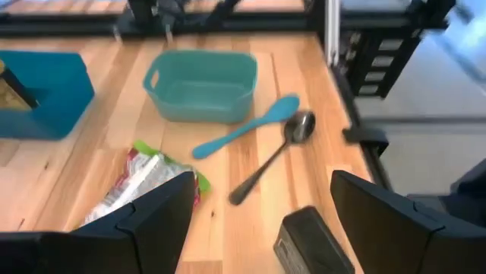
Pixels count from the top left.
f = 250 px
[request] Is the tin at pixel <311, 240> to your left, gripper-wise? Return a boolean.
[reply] False
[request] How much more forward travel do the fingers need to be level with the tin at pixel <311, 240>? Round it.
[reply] 5 centimetres forward.
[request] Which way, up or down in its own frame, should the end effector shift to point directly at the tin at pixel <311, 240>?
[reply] Down.
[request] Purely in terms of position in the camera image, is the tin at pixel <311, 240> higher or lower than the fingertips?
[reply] Lower.
